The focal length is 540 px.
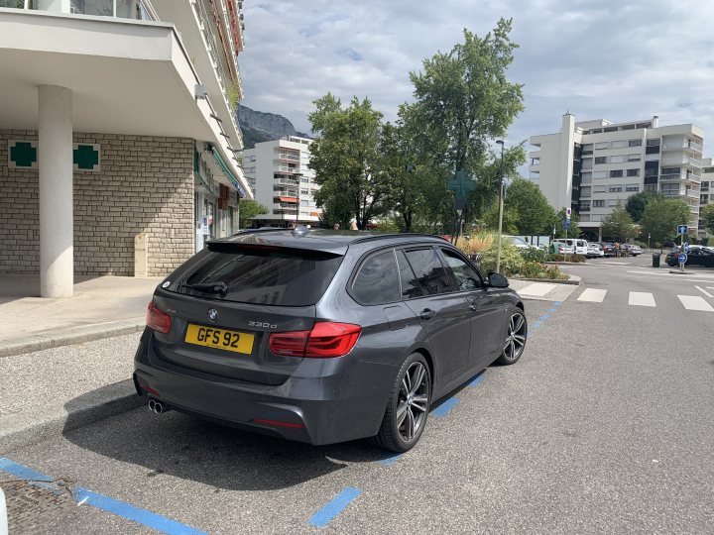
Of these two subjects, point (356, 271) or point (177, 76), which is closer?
point (356, 271)

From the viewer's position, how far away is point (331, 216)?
46.8m

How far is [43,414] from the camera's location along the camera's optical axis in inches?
160

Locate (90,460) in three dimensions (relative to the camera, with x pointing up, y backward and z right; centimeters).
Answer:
(-129, -361, -178)

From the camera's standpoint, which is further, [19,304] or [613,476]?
[19,304]

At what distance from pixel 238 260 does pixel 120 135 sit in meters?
11.3

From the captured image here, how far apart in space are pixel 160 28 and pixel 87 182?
22.1 ft

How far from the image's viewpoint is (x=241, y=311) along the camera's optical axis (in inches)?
133

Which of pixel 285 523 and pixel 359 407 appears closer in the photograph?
pixel 285 523

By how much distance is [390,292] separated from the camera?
3.88 meters

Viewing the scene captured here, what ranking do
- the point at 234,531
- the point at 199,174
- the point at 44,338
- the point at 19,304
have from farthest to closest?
the point at 199,174
the point at 19,304
the point at 44,338
the point at 234,531

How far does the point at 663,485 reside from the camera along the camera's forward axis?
342 cm

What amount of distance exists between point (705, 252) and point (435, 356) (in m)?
39.7

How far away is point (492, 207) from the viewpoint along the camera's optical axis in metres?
34.9

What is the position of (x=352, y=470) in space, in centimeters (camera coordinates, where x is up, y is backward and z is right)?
(-134, -357, -3)

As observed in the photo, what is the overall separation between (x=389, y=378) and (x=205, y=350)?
1.21m

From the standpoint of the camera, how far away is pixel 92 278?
12906 millimetres

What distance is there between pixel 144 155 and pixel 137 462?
1150 cm

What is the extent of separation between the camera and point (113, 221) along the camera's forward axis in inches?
535

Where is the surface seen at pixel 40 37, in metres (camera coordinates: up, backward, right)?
(3.24, -7.61, -4.45)

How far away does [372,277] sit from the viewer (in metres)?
3.80

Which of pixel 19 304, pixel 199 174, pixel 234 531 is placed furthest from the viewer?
pixel 199 174

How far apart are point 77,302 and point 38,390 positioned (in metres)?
4.93
